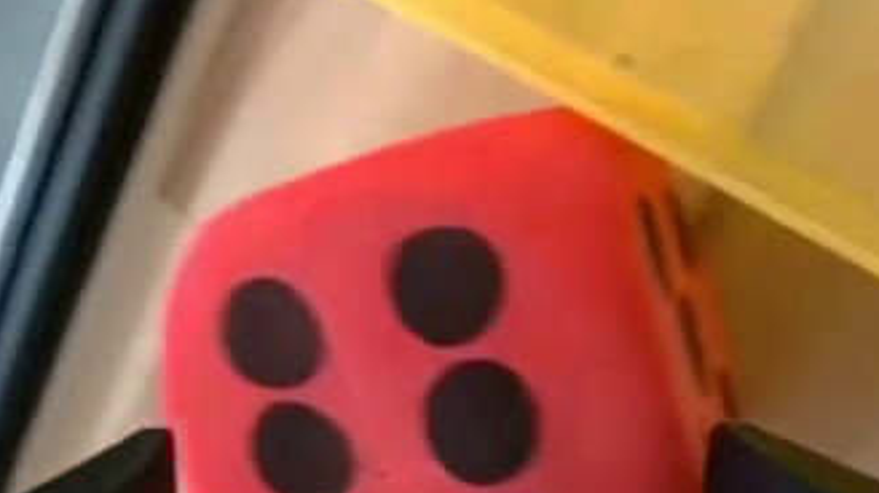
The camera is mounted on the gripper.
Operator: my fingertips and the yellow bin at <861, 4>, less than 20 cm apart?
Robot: Yes.
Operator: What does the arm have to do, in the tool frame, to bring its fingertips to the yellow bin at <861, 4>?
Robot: Right by 8.1 cm, up by 5.4 cm, forward by 7.2 cm.
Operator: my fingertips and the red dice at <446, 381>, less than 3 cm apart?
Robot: Yes.
